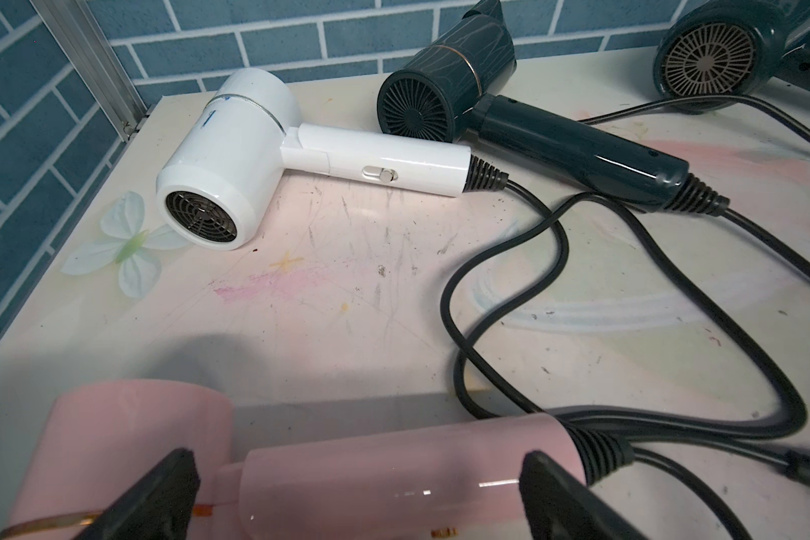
1. Based on this wrist cam shot, is the pink blow dryer at (136, 422) left of where the TCP is now? (Y/N)
Y.
2. How far ahead of your fingertips is the pink blow dryer at (136, 422), counting only the way the gripper faces?
1.9 cm.
